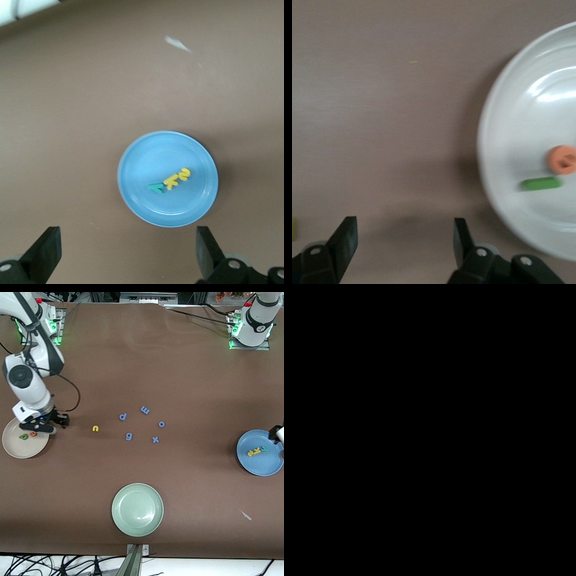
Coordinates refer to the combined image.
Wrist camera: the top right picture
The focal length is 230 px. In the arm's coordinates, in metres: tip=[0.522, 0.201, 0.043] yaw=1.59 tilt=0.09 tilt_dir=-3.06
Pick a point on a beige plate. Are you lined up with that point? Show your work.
Beige plate: at (539, 107)
Going straight down, the gripper lands at: (409, 207)
Offset right in the image: about 0.118 m
Offset up in the image: about 0.090 m
Image right, in the arm's axes = (cos(yaw), sin(yaw)) = (cos(1.59), sin(1.59)) = (-0.019, 1.000)
Image up, in the arm's axes = (-sin(yaw), cos(yaw)) = (-1.000, -0.019)
Move = offset right * image right + offset up * image up = 0.118 * (-0.019, 1.000) + 0.090 * (-1.000, -0.019) = (-0.092, 0.116) m
New position = tip + move = (0.522, 0.201) + (-0.092, 0.116) = (0.430, 0.317) m
Length of the move = sqrt((-0.092)^2 + 0.116^2) = 0.148 m
Lined up (within 0.02 m)? 0.148 >= 0.02, so no
